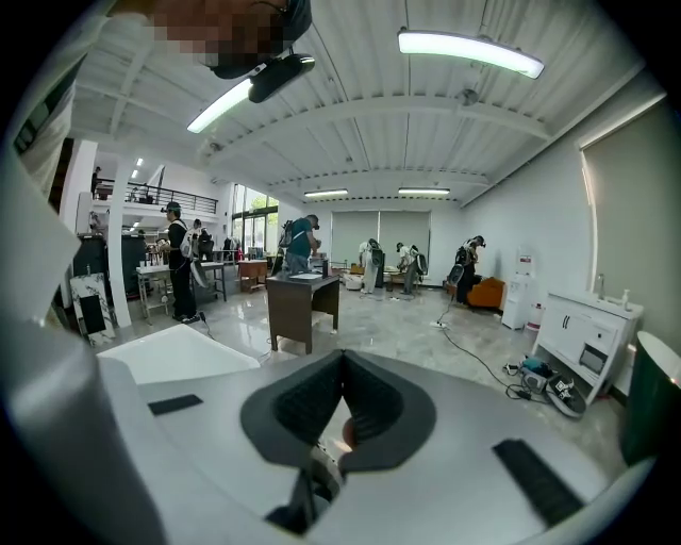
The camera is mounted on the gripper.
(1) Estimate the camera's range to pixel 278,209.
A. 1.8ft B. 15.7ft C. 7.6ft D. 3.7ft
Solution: B
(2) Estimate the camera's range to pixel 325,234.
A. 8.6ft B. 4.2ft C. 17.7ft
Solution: C
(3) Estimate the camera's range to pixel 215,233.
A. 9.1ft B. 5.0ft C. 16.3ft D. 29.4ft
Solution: C
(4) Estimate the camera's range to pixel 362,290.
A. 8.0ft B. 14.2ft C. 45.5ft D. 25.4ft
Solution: B
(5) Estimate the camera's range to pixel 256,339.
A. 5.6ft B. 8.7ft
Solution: A
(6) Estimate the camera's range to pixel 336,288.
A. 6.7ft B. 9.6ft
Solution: A
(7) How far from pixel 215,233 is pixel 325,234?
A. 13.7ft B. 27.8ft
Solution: A
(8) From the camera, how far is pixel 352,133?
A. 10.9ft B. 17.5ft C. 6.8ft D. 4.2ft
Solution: C
